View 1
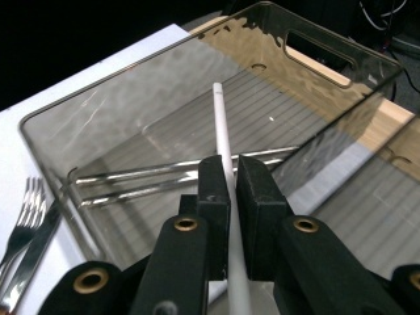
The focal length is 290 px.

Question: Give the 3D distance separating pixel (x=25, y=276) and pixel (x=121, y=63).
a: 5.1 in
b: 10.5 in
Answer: b

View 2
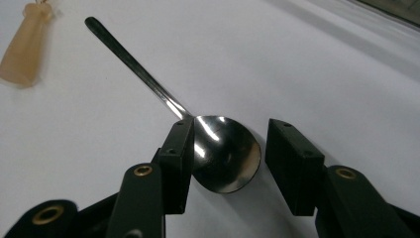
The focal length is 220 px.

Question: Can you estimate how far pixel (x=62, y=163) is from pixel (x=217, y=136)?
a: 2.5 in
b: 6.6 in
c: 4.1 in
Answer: c

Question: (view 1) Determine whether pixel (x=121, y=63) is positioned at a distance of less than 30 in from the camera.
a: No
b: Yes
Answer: b

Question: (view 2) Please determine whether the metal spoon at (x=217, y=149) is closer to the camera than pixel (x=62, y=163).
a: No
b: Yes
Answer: b

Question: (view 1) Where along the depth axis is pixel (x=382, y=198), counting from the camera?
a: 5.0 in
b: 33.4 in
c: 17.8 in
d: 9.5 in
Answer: d

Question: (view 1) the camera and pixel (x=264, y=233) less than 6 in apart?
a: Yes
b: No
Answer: a

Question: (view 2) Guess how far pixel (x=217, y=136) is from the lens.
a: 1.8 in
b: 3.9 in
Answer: b

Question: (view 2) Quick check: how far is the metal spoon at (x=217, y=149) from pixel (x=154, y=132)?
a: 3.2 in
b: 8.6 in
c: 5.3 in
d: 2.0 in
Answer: d

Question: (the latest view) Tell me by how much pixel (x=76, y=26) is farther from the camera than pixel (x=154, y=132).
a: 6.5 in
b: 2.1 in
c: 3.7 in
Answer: b

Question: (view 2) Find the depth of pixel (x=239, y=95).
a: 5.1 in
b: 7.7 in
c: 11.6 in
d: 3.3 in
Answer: a

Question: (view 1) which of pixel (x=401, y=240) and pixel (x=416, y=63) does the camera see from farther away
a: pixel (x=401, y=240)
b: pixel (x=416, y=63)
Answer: b

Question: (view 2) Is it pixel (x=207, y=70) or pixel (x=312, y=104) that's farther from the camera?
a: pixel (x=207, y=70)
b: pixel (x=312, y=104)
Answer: a

